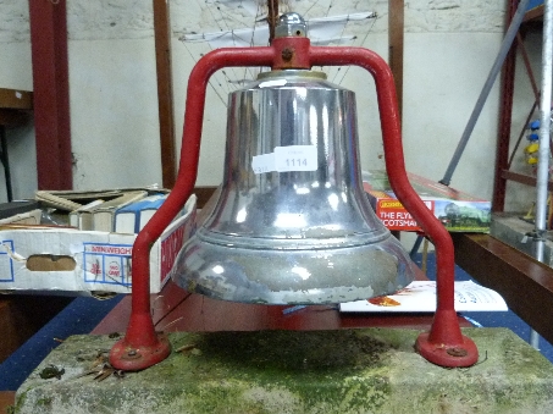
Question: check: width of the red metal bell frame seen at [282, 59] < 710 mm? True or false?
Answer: True

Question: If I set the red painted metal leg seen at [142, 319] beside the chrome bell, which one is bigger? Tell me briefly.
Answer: Looks like the red painted metal leg.

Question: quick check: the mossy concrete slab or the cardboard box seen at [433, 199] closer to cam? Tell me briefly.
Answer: The mossy concrete slab, by the look of it.

